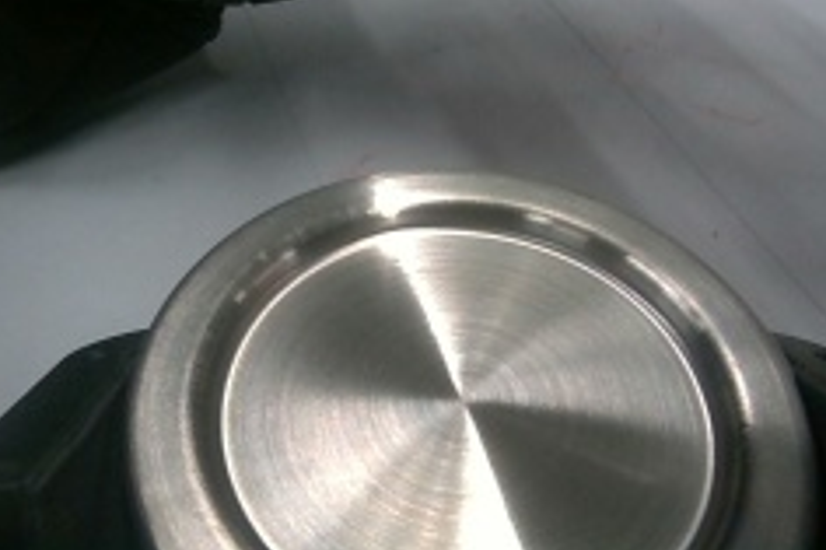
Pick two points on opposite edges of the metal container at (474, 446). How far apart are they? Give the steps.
Physical size ≈ 6.4 cm
Opposite edges: (134, 462), (806, 462)
Size in the image = 806 − 134 = 672 px
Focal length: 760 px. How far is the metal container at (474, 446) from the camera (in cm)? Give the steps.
Depth = focal length × physical size / size in the image = 760 × 6.4 / 672 = 7.2 cm
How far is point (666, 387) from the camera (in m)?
0.077
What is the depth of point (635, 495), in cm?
7.1
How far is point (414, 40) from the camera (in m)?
0.234
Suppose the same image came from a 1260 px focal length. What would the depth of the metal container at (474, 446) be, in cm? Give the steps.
Depth = focal length × physical size / size in the image = 1260 × 6.4 / 672 = 12.0 cm
